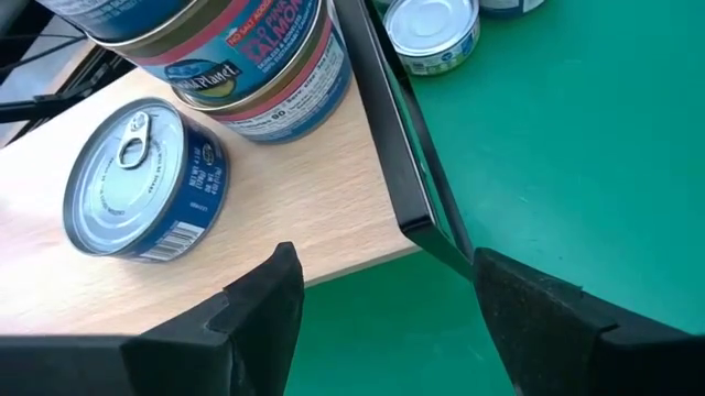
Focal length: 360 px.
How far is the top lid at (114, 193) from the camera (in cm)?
17.7
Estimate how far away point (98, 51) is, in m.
0.56
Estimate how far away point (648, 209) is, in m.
0.24
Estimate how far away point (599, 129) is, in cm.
27.0
